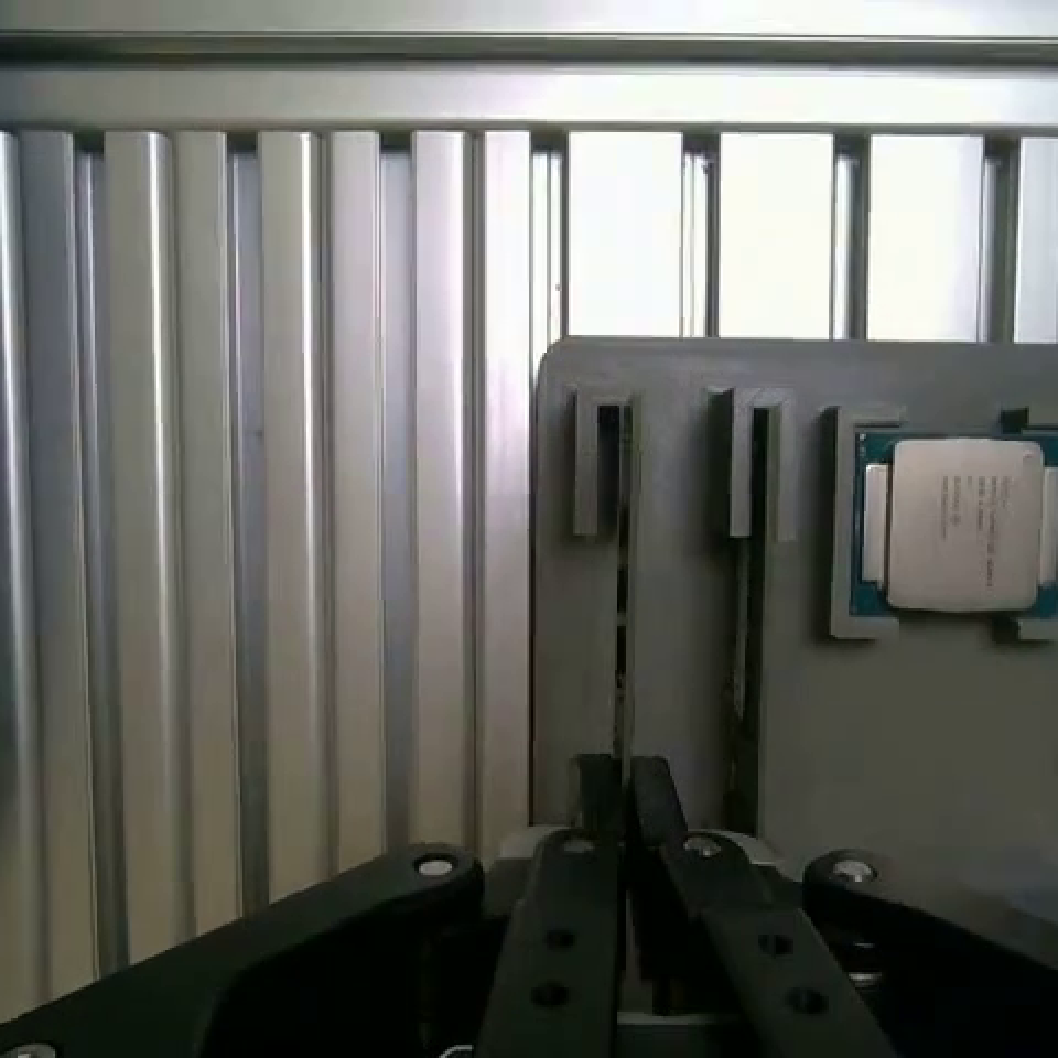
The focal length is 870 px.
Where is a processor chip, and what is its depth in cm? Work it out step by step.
Location: (966, 494)
Endpoints: (962, 612), (966, 438)
Span in pixels = sqrt((966 - 962)^2 + (612 - 438)^2) = 174 px
Real span: about 4.2 cm
Depth = focal length * real span / span in pixels = 870 * 4.2 / 174 = 21.0 cm
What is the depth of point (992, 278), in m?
0.231
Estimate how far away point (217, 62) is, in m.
0.225
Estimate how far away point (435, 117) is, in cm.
22.5
